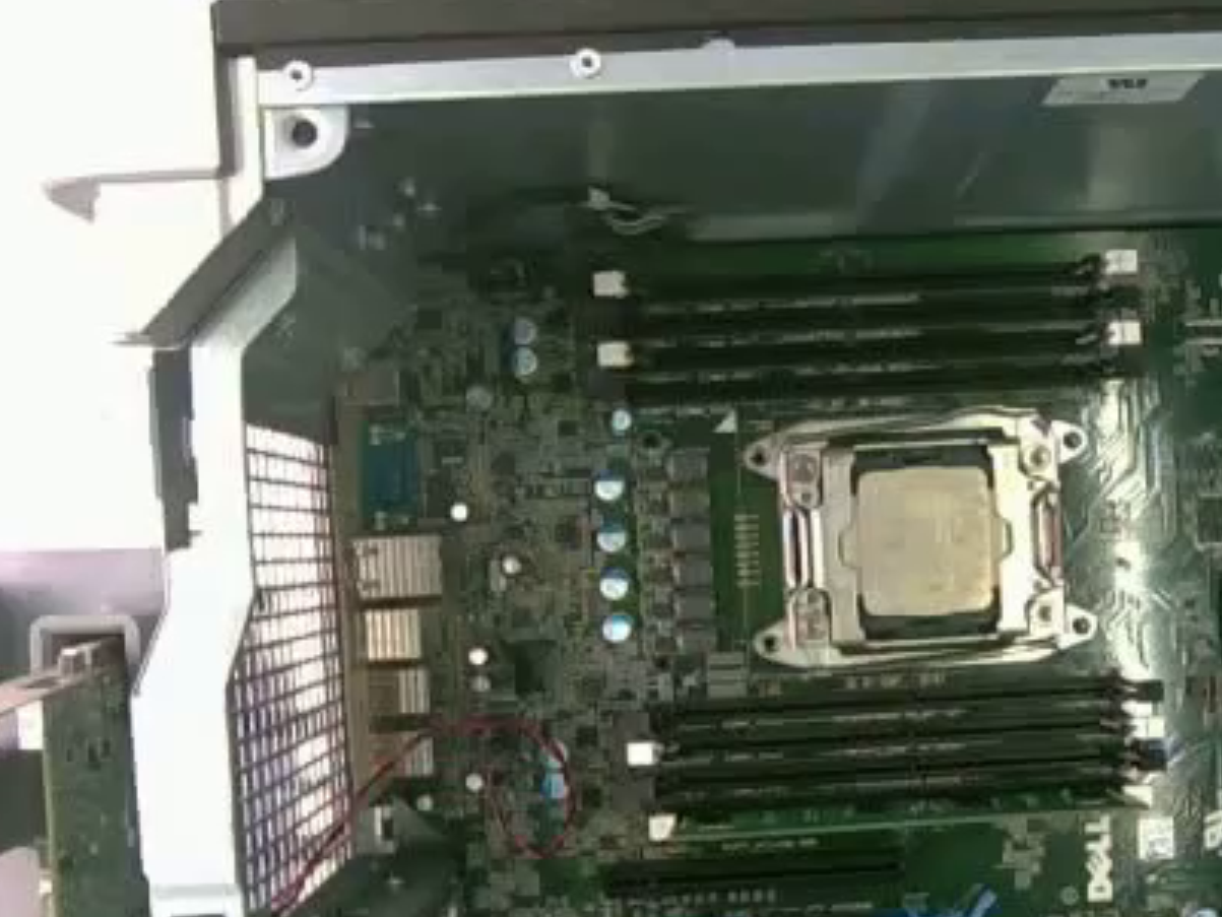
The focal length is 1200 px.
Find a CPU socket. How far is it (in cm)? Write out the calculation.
Pixel: (918, 522)
Edges: (785, 546), (1062, 533)
Apparent size = √((1062 - 785)² + (546 - 533)²) = 277 px
Actual size ≈ 8.3 cm
Depth = focal length · actual size / apparent size = 1200 · 8.3 / 277 = 36.0 cm
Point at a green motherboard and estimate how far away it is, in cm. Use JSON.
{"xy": [607, 467], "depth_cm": 35.5}
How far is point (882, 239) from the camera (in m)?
0.35
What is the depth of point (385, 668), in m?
0.34
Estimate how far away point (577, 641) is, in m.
0.36
